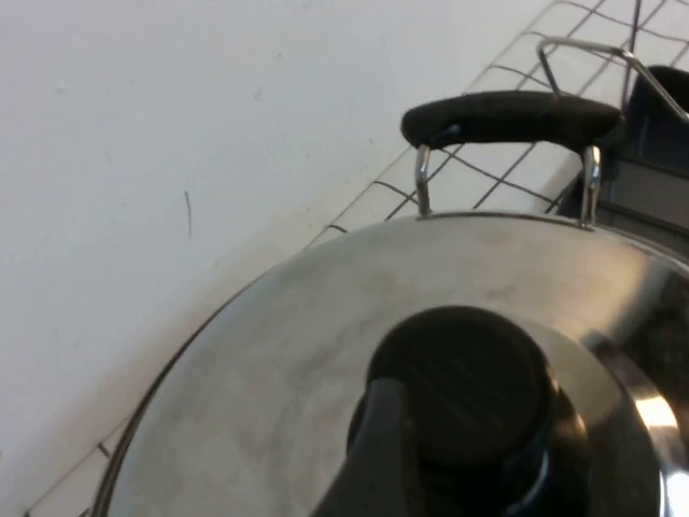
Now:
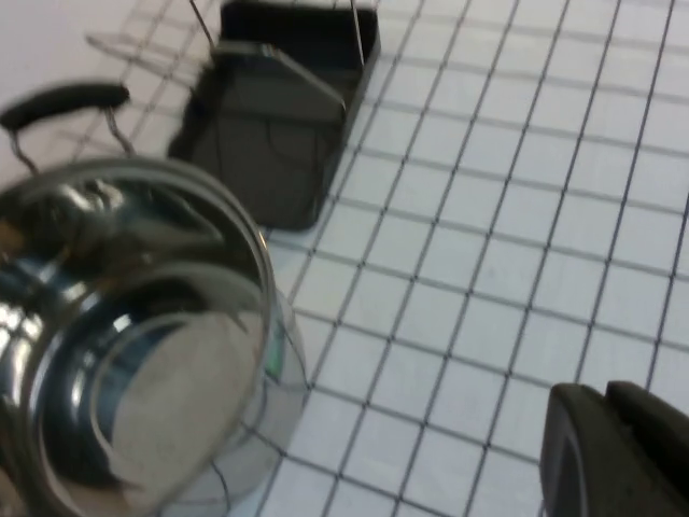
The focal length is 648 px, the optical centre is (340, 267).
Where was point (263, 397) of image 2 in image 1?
out of view
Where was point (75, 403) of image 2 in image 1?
out of view
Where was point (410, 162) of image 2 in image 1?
out of view
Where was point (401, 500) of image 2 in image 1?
out of view
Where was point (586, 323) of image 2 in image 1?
out of view
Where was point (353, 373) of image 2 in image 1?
out of view
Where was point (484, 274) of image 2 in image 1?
out of view
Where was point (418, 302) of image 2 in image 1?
out of view
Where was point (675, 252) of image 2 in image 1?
out of view
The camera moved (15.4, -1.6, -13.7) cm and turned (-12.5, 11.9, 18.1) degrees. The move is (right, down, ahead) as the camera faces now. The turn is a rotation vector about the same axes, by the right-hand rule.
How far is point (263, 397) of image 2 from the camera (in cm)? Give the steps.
In image 1: out of view, so can't triangulate
Depth by eye ≈ 34.0 cm
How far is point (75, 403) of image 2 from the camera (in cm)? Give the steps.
In image 1: out of view, so can't triangulate
Depth by eye ≈ 47.5 cm
